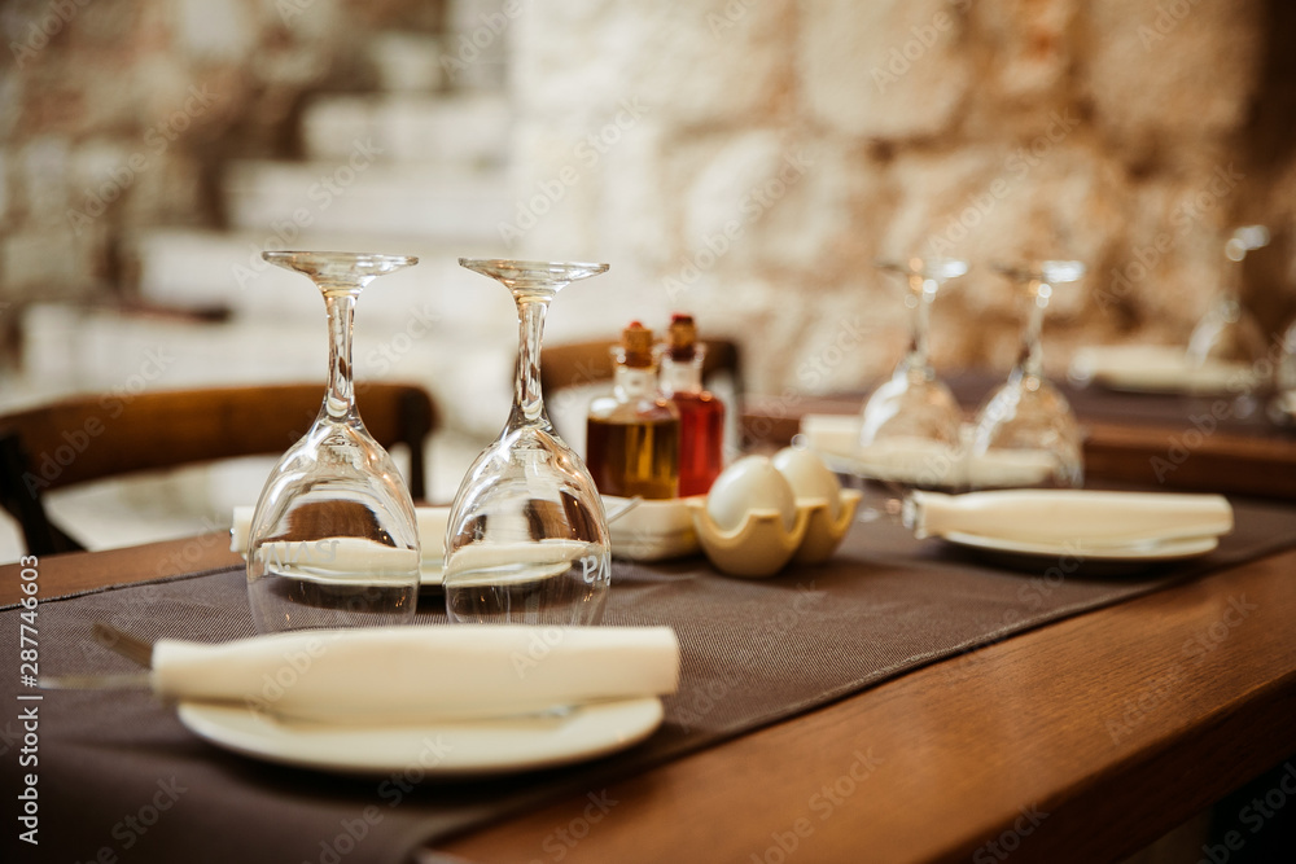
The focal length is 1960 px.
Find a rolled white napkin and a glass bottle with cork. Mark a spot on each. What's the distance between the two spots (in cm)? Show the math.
Rolled white napkin: pixel (420, 671), depth ≈ 82.4 cm
Glass bottle with cork: pixel (634, 426), depth ≈ 117.2 cm
Offset in the image plane ≈ 13.6 cm
Depth offset = 117.2 - 82.4 = 34.8 cm
Straight-line distance = √(offset in the image plane² + depth offset²) = √(13.6² + 34.8²) = 37.4 cm
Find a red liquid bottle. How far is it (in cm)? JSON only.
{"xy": [692, 408], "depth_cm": 122.9}
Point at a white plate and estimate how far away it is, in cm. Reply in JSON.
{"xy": [430, 738], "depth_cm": 80.3}
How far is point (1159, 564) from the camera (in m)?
1.219
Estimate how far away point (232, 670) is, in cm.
82.3
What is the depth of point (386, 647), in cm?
82.7
